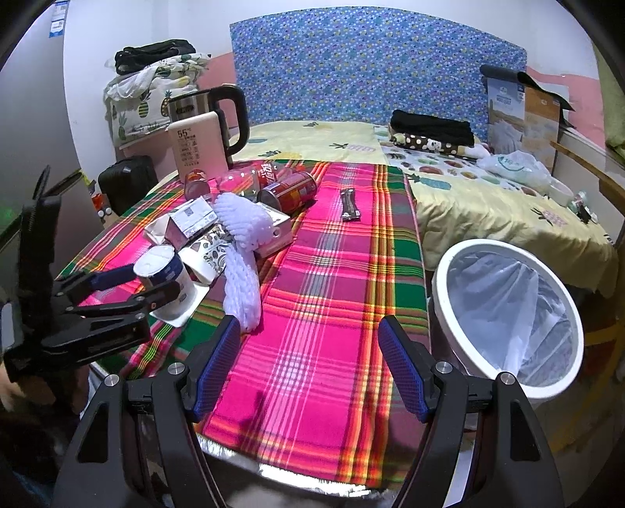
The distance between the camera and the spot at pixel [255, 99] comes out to 51.7 inches.
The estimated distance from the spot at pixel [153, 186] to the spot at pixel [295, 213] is 37.2 inches.
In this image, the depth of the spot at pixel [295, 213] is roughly 14.0 inches.
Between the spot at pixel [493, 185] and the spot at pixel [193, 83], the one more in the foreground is the spot at pixel [493, 185].
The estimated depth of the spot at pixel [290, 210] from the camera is 13.3 inches.
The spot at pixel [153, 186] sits 36.6 inches from the camera.
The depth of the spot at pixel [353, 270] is 10.2 inches.
